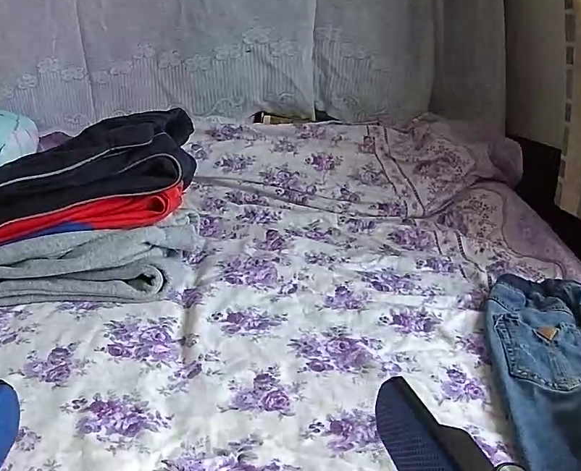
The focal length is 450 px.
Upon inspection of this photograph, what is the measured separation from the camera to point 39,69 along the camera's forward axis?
0.804 meters

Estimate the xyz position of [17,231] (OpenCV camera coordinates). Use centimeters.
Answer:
(-26.6, -0.7, 38.0)

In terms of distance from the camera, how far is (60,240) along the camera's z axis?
385 millimetres

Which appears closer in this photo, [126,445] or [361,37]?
[126,445]

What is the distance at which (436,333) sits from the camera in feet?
1.344

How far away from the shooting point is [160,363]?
32.5cm

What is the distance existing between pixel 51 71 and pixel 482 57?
36.72 inches

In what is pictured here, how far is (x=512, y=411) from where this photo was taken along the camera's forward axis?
0.958 feet

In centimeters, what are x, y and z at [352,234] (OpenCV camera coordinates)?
(8.9, -0.1, 63.7)

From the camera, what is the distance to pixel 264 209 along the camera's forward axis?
679 mm

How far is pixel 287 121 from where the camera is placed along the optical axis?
852mm

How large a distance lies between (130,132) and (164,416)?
28.8 cm

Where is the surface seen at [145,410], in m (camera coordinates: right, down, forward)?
(-0.093, 0.117, 0.269)

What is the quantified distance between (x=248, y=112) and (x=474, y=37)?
1.740ft

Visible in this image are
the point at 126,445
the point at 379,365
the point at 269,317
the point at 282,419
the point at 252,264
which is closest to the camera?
the point at 126,445

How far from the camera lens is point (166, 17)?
787 mm

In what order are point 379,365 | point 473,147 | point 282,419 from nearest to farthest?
point 282,419 → point 379,365 → point 473,147

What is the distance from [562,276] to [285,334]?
440 mm

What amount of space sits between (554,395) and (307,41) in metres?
0.720

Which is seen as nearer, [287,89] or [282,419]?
[282,419]

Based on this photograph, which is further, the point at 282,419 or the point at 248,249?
the point at 248,249

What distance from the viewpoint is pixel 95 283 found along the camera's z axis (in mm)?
396
